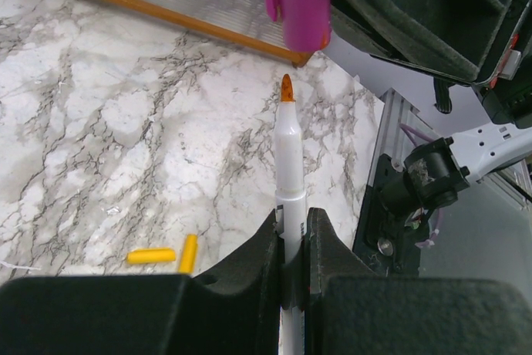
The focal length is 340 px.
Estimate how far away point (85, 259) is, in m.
0.289
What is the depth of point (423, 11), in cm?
9.3
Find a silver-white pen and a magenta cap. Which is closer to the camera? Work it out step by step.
Silver-white pen: at (290, 162), depth ≈ 9.6 cm
Magenta cap: at (300, 11), depth ≈ 7.0 cm
Comparison: 7.0 < 9.6
Answer: magenta cap
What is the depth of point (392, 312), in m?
0.032
